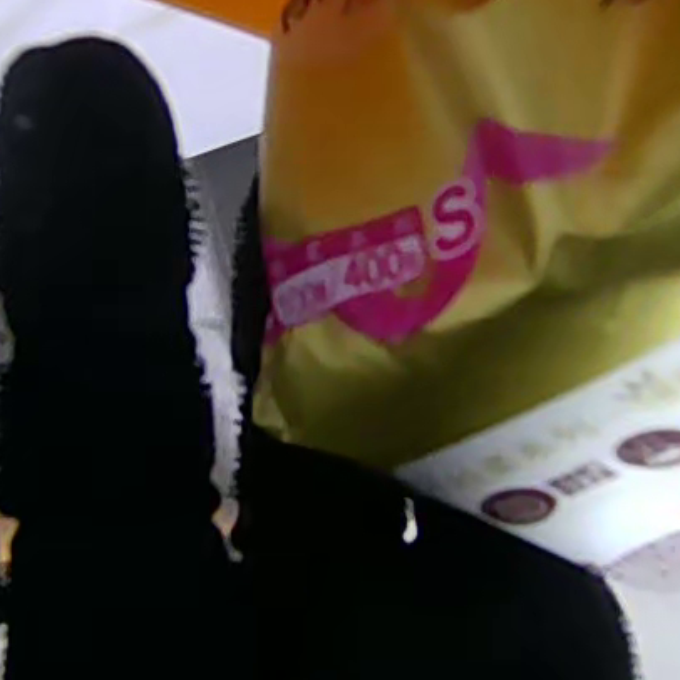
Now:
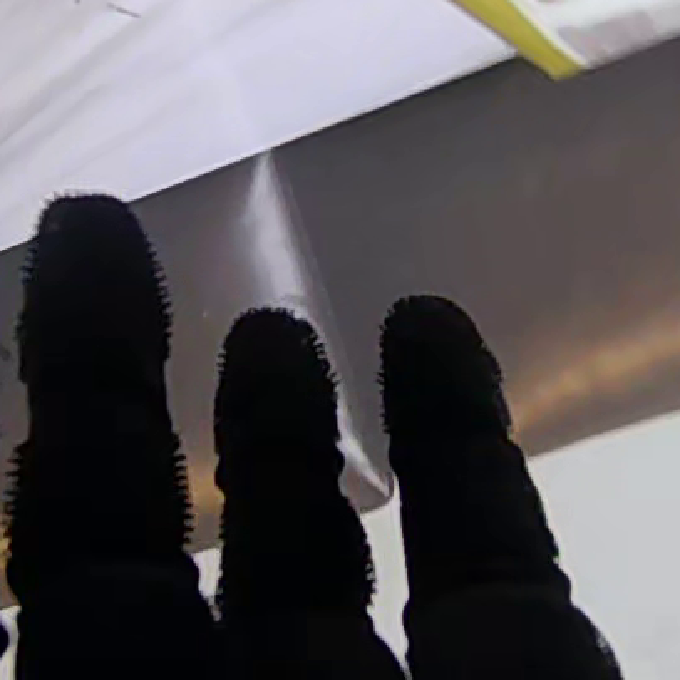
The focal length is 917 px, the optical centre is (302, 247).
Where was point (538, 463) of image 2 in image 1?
hidden
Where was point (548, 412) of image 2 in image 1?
hidden
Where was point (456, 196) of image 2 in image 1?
hidden
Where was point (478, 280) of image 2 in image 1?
hidden
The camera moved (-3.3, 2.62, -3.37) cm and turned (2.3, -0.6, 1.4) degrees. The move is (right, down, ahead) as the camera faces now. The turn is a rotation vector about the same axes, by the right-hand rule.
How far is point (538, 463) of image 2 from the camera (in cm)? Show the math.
Match in image 1: hidden, so can't triangulate
Depth ≈ 41.4 cm
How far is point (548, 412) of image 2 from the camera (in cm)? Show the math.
Match in image 1: hidden, so can't triangulate
Depth ≈ 41.6 cm
